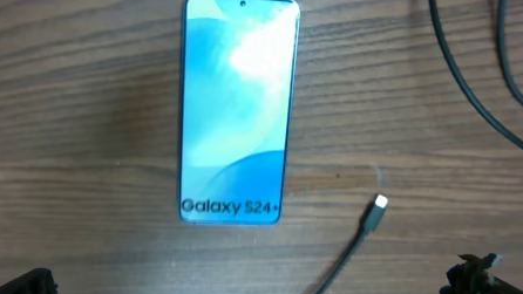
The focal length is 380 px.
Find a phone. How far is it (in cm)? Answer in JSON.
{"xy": [239, 26], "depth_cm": 24.8}
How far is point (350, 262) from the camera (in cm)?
30.7
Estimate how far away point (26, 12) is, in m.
0.242
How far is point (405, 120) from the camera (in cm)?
28.3
